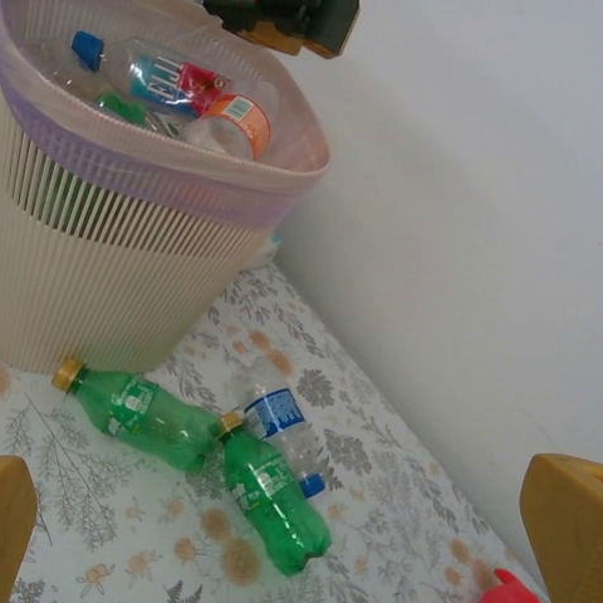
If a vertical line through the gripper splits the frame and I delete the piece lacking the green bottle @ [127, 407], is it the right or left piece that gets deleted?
right

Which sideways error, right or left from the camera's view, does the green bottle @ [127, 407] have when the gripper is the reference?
left

